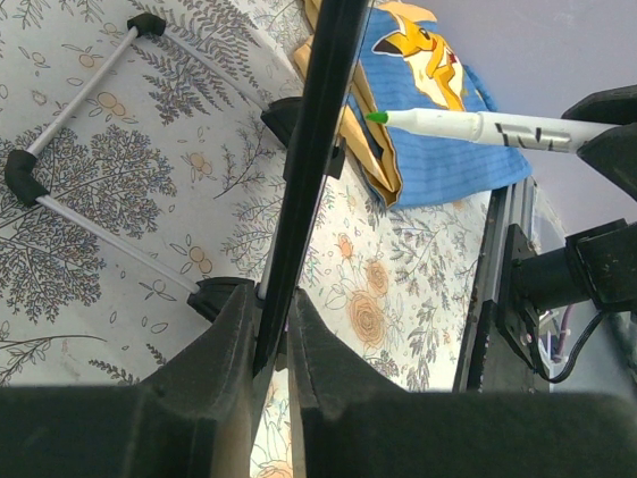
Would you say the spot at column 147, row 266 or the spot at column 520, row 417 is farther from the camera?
The spot at column 147, row 266
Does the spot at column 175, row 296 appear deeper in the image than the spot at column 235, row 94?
No
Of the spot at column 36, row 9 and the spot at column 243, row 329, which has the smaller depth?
The spot at column 243, row 329
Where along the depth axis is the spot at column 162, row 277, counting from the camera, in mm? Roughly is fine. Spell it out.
Two hundred forty millimetres
